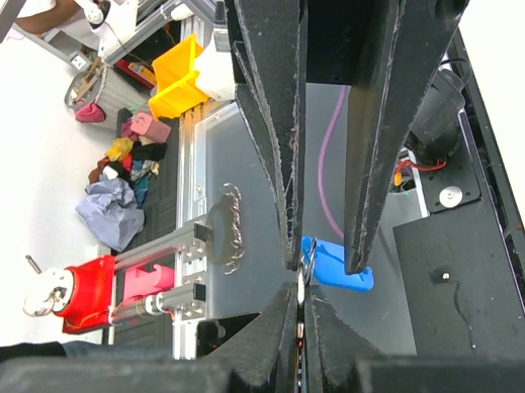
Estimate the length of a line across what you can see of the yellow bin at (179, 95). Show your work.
Actual size ≈ 14.6 cm
Edges: (172, 47), (180, 114)
Apparent size = √((180 − 172)² + (114 − 47)²) = 67 px
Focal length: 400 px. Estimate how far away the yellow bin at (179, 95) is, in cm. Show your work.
Depth = focal length × actual size ÷ apparent size = 400 × 14.6 ÷ 67 = 87.2 cm
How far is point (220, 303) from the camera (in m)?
0.701
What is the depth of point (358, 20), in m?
0.134
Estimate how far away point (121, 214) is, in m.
2.237
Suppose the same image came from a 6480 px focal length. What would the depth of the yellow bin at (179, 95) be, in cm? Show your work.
Depth = focal length × actual size ÷ apparent size = 6480 × 14.6 ÷ 67 = 1412.1 cm
